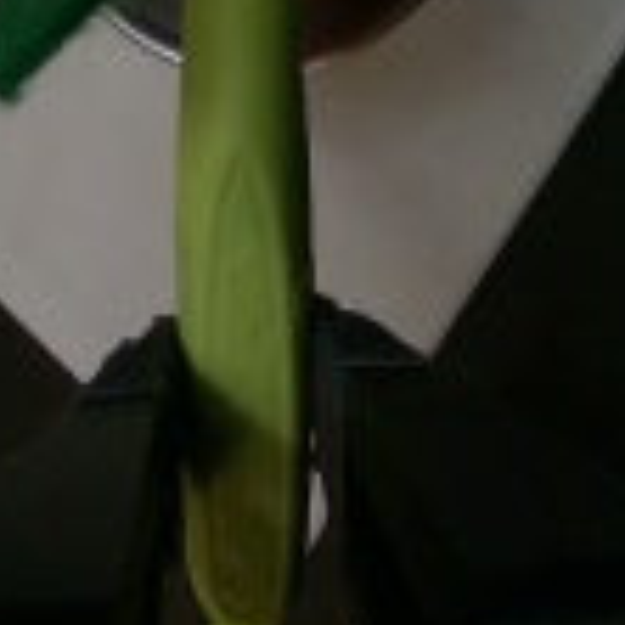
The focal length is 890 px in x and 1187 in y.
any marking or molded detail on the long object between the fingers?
a pointed, elongated oval outline
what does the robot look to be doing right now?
It seems to be gripping or about to grip a green handle.
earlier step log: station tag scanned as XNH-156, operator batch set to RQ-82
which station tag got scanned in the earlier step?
The scanned station tag was XNH-156.
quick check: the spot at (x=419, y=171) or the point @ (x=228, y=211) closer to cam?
the point @ (x=228, y=211)
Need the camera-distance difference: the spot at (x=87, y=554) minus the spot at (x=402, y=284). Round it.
-17 cm
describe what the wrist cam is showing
A dim close-up of dark gripper fingers around a long green handle-like object, with a pale flat surface and part of a round rimmed item behind it.
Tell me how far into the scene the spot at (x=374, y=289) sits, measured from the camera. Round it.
25 cm
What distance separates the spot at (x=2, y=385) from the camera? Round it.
31 cm
